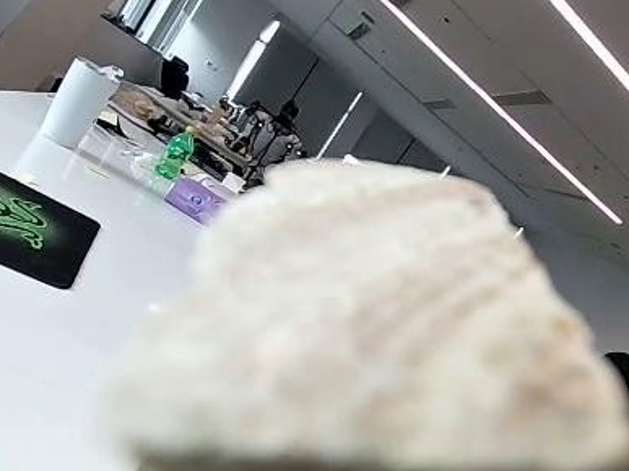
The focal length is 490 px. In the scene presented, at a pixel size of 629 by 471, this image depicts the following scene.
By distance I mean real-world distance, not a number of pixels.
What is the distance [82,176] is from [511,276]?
3.300ft

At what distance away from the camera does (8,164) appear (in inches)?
31.67

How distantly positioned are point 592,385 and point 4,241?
657mm

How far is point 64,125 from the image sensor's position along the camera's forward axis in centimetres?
106.9

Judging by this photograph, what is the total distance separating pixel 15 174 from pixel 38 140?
247 millimetres

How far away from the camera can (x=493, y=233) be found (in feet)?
0.228

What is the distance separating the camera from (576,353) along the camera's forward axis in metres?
0.053

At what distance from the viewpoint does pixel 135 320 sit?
0.596 meters

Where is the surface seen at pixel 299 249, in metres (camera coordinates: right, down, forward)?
(-0.002, 0.002, 0.065)

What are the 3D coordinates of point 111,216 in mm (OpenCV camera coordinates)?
(-328, -26, 870)

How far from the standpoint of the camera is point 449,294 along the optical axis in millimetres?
58

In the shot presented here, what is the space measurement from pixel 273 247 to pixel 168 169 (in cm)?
133.6

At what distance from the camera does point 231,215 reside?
6.9 centimetres

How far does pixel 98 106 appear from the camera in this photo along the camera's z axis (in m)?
1.083

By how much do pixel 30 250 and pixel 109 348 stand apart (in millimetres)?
171

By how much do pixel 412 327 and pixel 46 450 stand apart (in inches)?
15.00

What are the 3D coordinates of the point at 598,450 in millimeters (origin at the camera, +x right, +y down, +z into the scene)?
(29, 22, 45)

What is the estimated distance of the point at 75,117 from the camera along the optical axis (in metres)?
1.070
